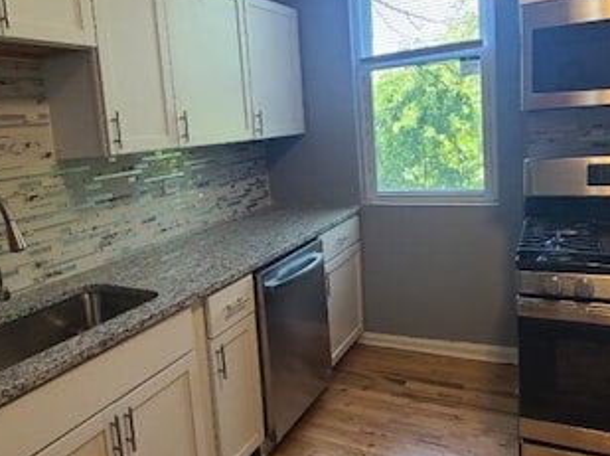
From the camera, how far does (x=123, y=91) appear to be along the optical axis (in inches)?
80.2

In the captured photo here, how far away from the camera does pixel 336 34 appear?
3.26 meters

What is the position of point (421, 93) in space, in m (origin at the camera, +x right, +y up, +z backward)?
(0.66, 0.78, -3.16)

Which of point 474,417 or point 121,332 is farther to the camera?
point 474,417

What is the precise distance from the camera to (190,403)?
192 cm

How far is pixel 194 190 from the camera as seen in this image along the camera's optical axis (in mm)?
2932

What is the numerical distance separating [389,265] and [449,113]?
3.19 feet

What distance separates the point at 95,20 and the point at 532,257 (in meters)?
1.79

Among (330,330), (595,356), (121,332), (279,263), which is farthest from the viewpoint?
(330,330)

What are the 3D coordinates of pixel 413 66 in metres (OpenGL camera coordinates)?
(0.61, 0.94, -3.15)

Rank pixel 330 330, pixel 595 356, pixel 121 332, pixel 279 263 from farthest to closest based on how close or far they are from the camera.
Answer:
pixel 330 330 → pixel 279 263 → pixel 595 356 → pixel 121 332

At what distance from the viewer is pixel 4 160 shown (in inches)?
75.3

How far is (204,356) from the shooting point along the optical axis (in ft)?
6.51

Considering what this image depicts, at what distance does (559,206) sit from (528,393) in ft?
3.18

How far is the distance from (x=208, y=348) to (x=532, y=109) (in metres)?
1.65

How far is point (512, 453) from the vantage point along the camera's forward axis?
2417mm

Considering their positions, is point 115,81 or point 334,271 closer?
point 115,81

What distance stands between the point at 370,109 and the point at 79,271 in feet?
6.35

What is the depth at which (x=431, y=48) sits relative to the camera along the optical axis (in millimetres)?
3071

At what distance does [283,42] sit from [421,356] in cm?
205

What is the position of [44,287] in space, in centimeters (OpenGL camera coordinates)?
(-102, -23, -206)

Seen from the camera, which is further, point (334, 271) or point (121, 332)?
point (334, 271)

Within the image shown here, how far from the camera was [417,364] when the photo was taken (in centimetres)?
326
